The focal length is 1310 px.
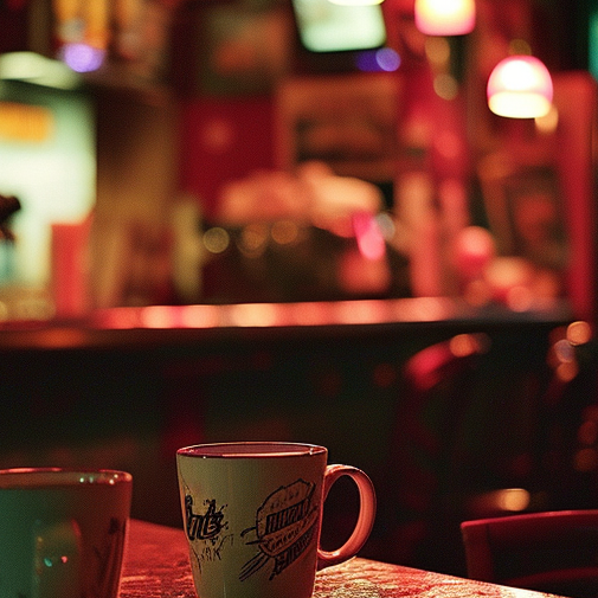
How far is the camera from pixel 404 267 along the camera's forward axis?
19.6 feet

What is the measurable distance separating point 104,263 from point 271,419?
11.9 ft

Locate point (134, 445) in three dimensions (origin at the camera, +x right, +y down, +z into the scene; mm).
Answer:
(-344, 307, 2726)

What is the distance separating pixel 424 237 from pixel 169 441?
419cm

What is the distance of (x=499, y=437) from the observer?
197 inches

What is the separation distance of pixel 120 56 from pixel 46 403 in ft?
13.6

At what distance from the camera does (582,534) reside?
1.22m

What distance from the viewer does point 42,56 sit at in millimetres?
5811

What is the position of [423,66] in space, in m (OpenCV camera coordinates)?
(0.69, -1.30, 7.46)

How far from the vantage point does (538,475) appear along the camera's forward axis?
162 inches

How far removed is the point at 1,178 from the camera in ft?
21.2

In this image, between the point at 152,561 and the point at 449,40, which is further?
the point at 449,40

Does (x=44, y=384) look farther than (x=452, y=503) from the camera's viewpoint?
No

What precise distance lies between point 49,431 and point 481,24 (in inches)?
230

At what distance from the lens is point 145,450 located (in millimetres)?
2760

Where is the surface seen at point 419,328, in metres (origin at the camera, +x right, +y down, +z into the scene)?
(0.36, 0.09, 3.94)

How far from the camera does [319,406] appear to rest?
3574 mm

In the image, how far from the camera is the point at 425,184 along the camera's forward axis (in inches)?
279

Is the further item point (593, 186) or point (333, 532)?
point (593, 186)

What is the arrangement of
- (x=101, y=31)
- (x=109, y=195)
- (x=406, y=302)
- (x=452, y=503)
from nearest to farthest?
(x=452, y=503), (x=406, y=302), (x=101, y=31), (x=109, y=195)

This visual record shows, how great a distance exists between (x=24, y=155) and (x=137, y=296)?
0.92 metres

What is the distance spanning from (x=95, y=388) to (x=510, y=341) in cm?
286

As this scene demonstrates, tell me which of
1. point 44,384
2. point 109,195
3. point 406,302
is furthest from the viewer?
point 109,195
